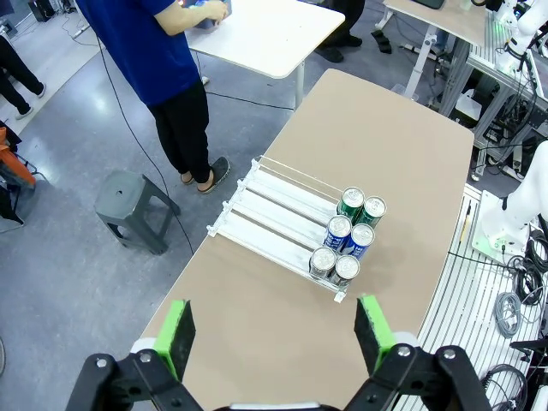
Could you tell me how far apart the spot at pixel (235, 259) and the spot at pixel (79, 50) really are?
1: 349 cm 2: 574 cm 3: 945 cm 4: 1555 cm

1

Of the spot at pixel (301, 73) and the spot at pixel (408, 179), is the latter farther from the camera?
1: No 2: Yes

1

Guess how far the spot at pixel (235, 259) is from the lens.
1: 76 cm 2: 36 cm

1

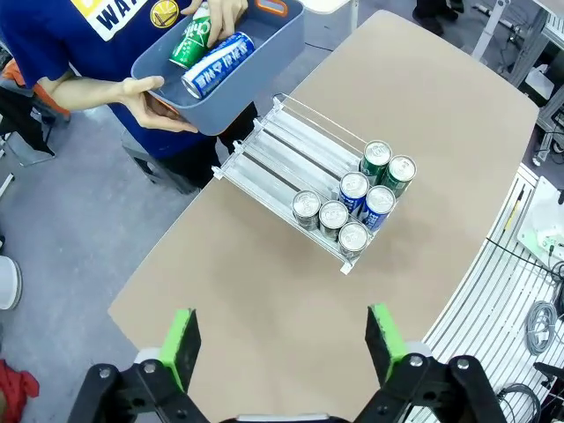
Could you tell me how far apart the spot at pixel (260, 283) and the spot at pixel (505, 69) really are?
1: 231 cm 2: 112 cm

1

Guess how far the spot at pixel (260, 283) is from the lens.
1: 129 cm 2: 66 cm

2

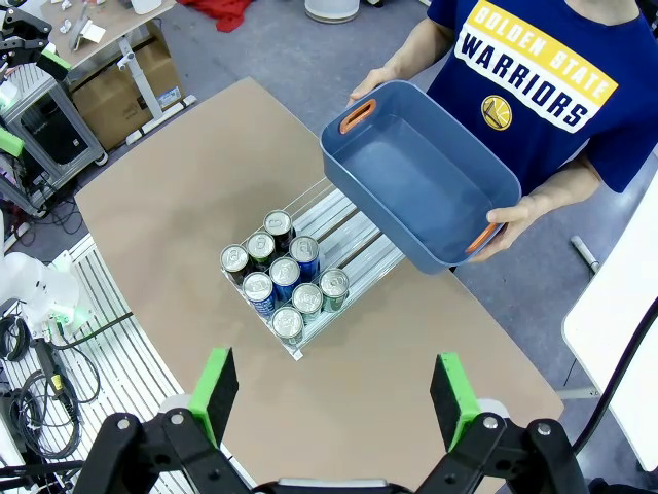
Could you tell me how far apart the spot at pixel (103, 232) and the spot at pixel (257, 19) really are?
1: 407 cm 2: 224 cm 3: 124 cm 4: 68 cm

2

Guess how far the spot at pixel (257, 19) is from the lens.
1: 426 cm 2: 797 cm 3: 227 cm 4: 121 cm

3

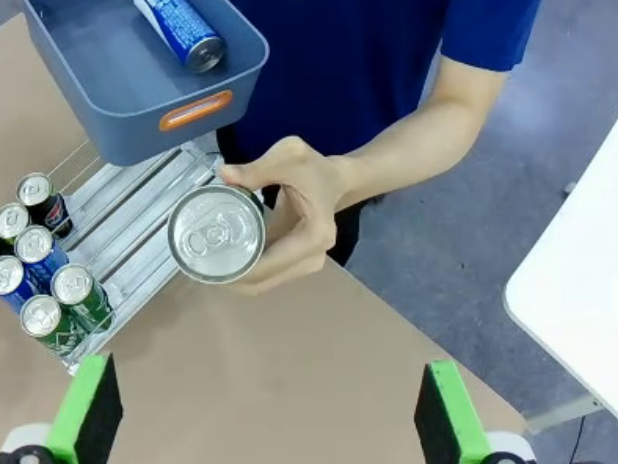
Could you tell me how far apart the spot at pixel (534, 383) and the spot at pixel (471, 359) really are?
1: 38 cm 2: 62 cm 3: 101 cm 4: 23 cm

4

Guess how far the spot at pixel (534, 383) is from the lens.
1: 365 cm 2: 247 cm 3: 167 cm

3

